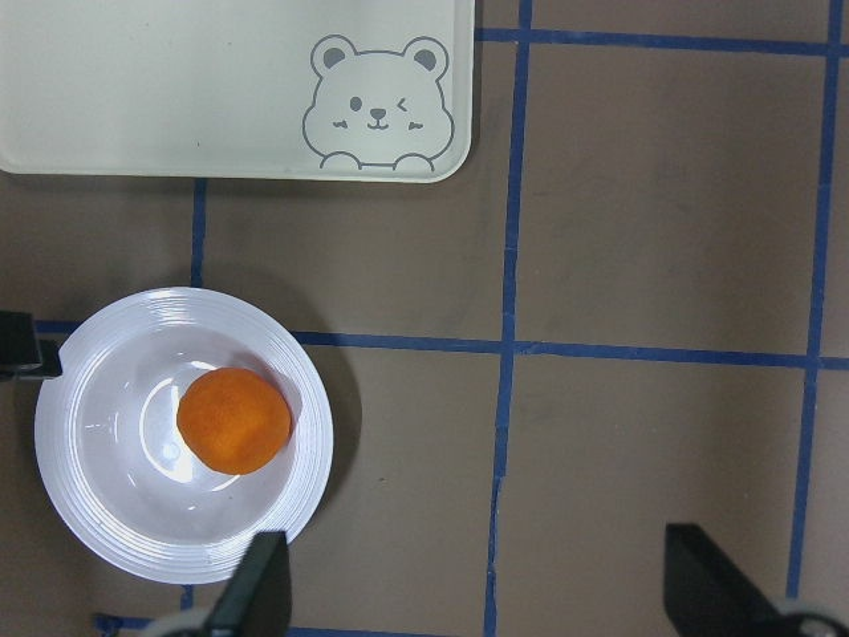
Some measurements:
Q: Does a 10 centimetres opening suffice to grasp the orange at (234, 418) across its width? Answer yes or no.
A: yes
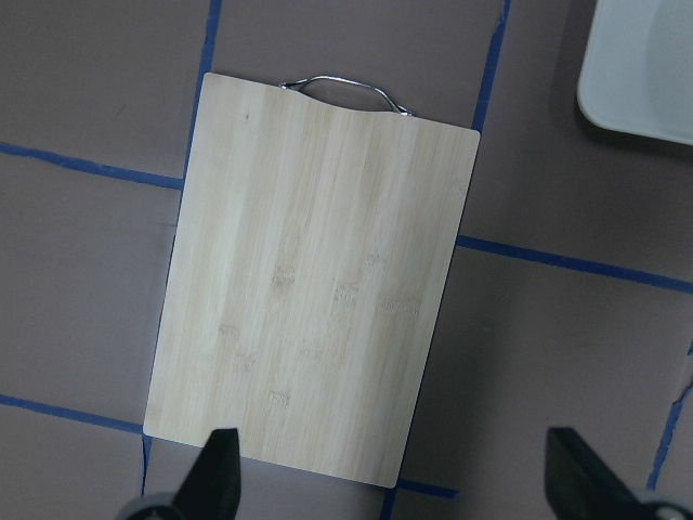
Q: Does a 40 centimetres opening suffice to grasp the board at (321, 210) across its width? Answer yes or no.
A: yes
